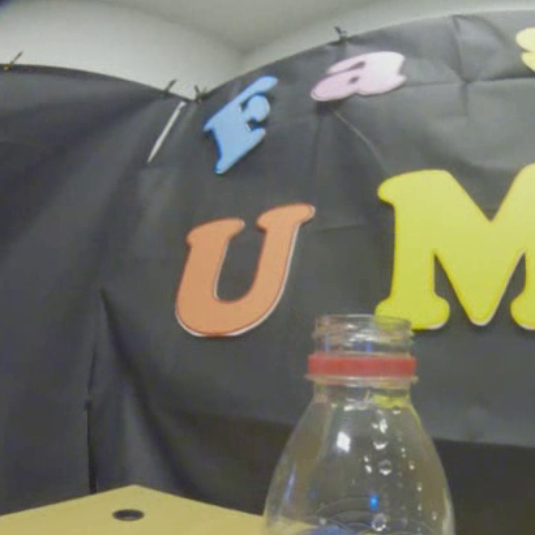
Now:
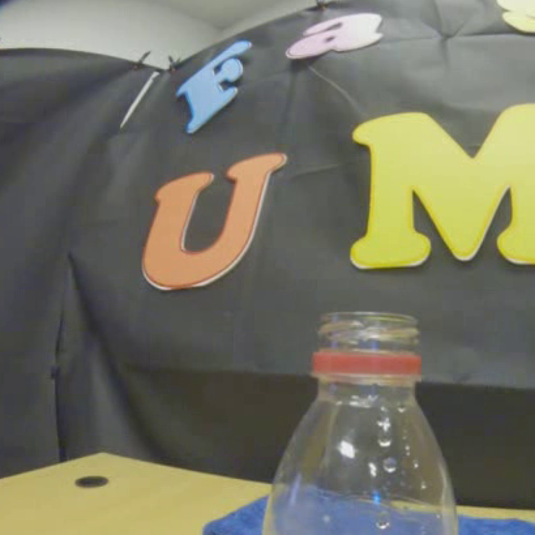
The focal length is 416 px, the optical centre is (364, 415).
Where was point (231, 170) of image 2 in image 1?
[261, 218]
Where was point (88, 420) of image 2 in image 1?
[120, 455]
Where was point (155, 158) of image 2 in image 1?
[186, 198]
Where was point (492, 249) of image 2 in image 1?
[506, 315]
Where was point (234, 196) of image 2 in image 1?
[264, 246]
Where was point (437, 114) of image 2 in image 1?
[458, 171]
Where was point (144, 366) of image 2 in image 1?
[178, 406]
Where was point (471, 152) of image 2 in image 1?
[489, 214]
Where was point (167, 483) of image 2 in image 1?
[202, 520]
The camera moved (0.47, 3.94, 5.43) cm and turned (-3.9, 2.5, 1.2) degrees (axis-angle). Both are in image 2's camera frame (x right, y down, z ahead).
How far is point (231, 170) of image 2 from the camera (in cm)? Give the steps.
Match in image 1: (261, 218)
Lens distortion: too large to triangulate
Depth ≈ 59.1 cm
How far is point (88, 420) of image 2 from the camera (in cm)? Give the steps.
Match in image 1: (120, 455)
Lens distortion: too large to triangulate
Depth ≈ 81.1 cm
